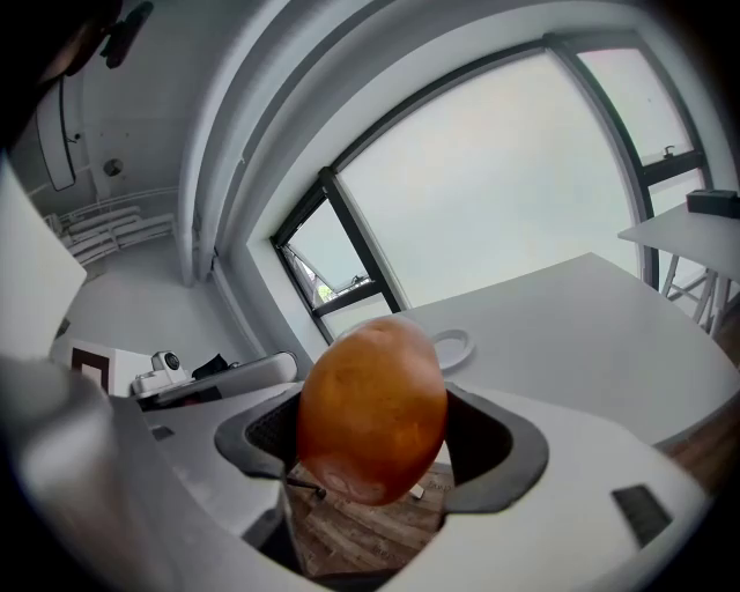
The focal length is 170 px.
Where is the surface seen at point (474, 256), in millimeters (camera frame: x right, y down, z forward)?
(586, -217, 893)

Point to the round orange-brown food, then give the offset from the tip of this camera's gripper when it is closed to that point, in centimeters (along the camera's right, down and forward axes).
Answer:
(374,411), offset (0.8, -0.3, -4.0)

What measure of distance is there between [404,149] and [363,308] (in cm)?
113.7

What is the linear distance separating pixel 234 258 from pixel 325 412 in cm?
223.6

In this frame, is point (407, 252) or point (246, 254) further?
point (246, 254)

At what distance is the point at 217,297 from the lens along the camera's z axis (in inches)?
70.83

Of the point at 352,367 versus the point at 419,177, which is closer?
the point at 352,367

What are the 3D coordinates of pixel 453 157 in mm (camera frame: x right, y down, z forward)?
(439, -726, 736)

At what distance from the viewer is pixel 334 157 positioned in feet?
3.153

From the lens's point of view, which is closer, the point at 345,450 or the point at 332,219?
the point at 345,450

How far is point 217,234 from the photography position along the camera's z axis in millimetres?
1307

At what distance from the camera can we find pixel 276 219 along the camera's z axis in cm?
131.8

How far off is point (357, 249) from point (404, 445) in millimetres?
1151

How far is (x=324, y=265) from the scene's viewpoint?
1692 millimetres

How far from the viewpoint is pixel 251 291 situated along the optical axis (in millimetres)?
1692

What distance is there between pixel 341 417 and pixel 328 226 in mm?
1441

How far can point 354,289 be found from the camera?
4.276ft

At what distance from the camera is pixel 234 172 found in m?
0.780
